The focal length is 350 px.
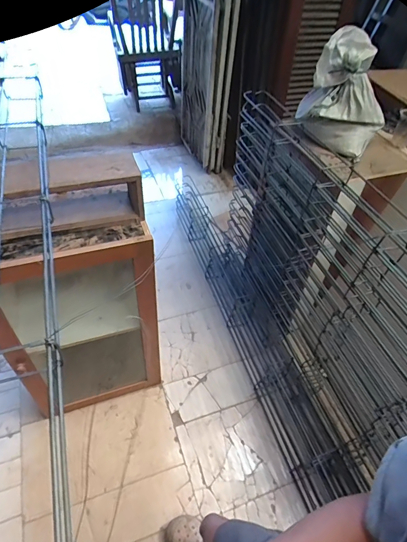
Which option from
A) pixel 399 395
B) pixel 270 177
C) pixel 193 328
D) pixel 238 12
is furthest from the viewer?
pixel 238 12

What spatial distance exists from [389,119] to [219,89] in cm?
135.8

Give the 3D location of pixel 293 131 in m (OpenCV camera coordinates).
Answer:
(0.350, -0.544, 1.360)

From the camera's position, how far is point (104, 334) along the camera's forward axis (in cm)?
134.0

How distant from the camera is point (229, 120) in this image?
264.8 cm

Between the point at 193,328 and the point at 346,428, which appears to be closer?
the point at 346,428

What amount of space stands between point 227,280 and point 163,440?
2.729ft

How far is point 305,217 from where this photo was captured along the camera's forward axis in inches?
51.03

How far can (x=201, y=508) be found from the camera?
4.342 ft

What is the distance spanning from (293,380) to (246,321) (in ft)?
1.19

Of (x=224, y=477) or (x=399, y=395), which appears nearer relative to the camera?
(x=399, y=395)

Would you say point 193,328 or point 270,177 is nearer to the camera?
point 270,177

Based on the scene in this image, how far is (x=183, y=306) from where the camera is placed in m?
2.02

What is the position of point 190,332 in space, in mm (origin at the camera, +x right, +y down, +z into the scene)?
(-67, 329, 1861)

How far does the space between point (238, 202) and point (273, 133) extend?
482 millimetres

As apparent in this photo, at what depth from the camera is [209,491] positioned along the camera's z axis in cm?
136.6

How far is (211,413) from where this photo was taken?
61.87 inches

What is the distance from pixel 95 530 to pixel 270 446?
739 millimetres

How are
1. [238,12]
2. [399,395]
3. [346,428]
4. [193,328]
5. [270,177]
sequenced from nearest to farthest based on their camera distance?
[399,395]
[346,428]
[270,177]
[193,328]
[238,12]

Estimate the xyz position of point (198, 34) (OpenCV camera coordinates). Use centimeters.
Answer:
(-3.5, -168.1, 247.3)

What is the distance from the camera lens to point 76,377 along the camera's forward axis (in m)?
1.57

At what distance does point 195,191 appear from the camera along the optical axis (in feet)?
8.09

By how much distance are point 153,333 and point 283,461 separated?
0.78 m
